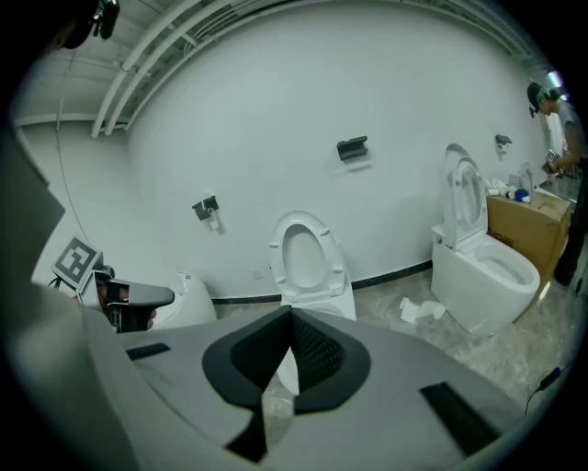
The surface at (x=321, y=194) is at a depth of 86.5 centimeters.
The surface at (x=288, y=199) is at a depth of 90.8 centimeters.
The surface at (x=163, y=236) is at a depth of 122.1 centimeters.
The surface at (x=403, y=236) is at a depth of 86.8 centimeters.
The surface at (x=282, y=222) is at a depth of 65.6 centimeters.
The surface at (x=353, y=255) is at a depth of 98.4 centimeters.
